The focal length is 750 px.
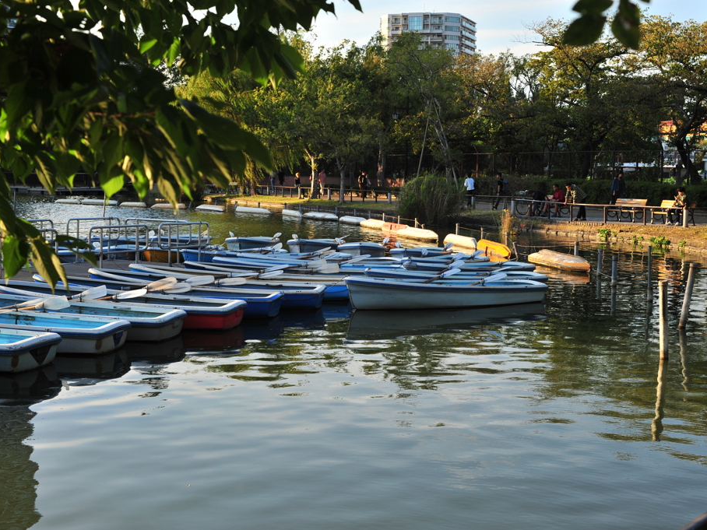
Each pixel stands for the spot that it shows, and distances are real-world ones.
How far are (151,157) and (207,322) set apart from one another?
13.0m

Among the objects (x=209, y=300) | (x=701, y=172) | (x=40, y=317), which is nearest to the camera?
(x=40, y=317)

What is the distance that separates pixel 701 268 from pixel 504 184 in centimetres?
1972

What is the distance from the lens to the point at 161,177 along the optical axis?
244 centimetres

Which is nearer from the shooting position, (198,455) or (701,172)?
(198,455)

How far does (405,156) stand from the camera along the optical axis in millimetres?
56161

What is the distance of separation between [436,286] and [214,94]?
34267 millimetres

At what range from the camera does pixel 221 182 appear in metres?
2.46

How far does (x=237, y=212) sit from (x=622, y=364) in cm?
3926

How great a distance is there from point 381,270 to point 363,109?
3628 cm

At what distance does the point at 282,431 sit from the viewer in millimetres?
9296

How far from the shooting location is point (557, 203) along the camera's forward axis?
35898 mm

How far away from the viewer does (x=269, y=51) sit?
126 inches

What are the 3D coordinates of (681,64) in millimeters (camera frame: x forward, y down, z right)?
(35543, -9552, 15666)

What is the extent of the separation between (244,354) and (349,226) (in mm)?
27120

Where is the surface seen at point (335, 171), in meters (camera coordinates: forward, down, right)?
(65.95, -8.25, -1.61)

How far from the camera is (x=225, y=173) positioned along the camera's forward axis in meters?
2.37

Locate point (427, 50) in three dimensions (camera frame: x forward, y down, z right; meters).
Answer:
(64.58, -18.59, 6.43)

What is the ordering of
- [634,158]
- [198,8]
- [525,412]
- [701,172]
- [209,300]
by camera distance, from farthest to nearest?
[701,172], [634,158], [209,300], [525,412], [198,8]

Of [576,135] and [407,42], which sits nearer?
[576,135]

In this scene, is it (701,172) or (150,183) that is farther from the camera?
(701,172)

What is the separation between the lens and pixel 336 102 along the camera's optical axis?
48040 millimetres

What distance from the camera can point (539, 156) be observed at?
164 feet
